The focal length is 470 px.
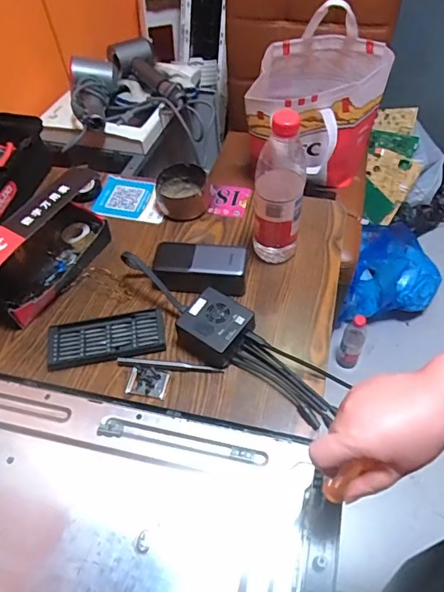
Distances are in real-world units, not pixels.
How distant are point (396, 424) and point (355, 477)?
6.4cm

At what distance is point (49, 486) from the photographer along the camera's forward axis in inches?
20.25

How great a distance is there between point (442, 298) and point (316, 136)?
0.69m

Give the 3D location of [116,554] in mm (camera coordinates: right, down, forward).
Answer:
(-105, 259, 472)

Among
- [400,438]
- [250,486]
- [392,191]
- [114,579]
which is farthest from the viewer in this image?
[392,191]

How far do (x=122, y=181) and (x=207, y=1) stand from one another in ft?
3.37

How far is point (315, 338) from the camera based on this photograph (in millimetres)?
620

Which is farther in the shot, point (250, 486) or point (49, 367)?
point (49, 367)

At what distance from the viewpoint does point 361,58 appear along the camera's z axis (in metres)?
1.06

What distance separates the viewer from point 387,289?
134.6 cm

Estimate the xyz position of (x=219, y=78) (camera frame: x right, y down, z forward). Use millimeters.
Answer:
(-9, -720, 1562)

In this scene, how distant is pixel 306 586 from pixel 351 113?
90.9 cm

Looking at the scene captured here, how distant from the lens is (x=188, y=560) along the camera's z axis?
0.47 meters

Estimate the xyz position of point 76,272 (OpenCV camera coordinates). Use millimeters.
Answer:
(-210, -34, 679)

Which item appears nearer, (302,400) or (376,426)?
(376,426)

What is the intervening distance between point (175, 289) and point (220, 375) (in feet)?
0.49

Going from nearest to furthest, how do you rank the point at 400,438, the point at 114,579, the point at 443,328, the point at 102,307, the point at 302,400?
the point at 400,438, the point at 114,579, the point at 302,400, the point at 102,307, the point at 443,328

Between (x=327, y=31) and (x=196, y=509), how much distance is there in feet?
3.39

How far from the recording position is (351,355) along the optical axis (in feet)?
4.32

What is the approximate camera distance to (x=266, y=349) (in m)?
0.60

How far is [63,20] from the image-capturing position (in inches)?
61.88

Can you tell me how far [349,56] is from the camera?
106.4cm

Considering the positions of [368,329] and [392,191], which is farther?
[392,191]
